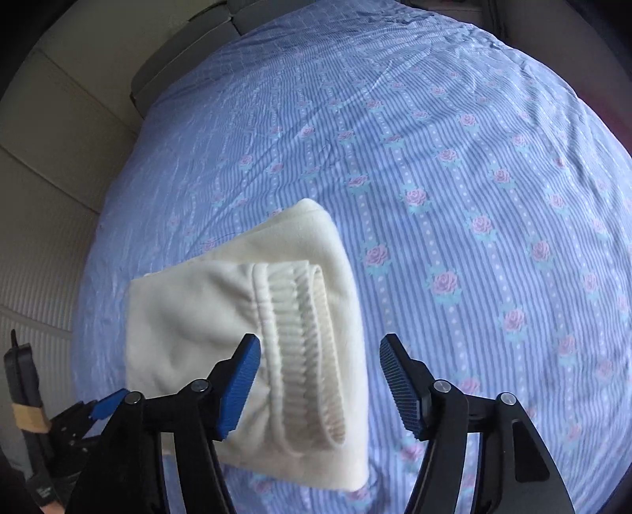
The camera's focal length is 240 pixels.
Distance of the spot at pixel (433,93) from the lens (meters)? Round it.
About 0.25 m.
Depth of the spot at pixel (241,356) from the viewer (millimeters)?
About 93 mm.
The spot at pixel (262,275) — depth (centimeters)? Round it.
About 19 cm.
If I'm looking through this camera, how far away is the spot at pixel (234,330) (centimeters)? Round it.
About 19 cm.
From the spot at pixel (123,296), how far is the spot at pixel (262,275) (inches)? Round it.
About 16 in.
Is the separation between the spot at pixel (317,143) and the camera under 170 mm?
Nope.
